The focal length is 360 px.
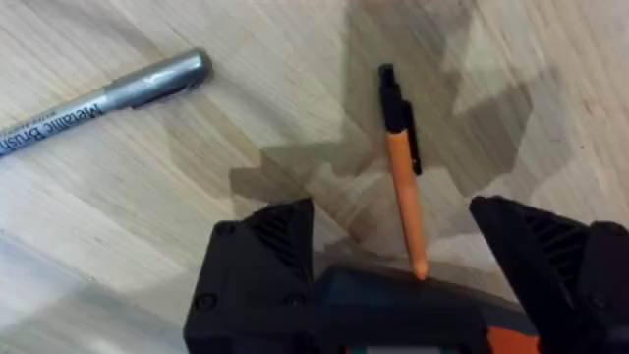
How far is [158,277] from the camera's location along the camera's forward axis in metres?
0.224

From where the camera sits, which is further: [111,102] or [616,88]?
[616,88]

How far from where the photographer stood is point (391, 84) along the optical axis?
0.550ft

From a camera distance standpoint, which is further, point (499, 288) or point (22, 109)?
point (499, 288)

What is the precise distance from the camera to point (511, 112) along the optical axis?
0.615 ft

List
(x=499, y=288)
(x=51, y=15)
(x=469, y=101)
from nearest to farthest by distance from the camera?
(x=51, y=15) → (x=469, y=101) → (x=499, y=288)

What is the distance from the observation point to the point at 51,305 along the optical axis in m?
0.228

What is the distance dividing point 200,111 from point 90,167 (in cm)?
6.5

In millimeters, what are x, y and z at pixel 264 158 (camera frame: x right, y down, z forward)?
(-25, -11, 188)

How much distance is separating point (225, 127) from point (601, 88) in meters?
0.194

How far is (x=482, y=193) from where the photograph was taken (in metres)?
0.213

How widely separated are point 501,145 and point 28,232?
26.5 centimetres

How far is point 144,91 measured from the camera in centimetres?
15.5

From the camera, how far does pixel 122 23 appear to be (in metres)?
0.149

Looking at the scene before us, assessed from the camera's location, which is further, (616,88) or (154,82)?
(616,88)

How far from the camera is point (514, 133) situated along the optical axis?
19.4cm

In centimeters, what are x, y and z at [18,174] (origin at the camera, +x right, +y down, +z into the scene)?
(-14.7, -0.3, 17.9)

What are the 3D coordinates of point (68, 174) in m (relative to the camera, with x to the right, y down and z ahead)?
(-0.124, -0.003, 0.182)

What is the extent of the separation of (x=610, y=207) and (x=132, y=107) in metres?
0.285

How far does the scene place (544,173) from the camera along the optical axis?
0.687 ft

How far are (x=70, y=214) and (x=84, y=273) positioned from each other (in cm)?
4.4

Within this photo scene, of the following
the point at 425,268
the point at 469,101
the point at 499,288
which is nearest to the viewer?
the point at 469,101

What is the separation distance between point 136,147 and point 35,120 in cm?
4.2
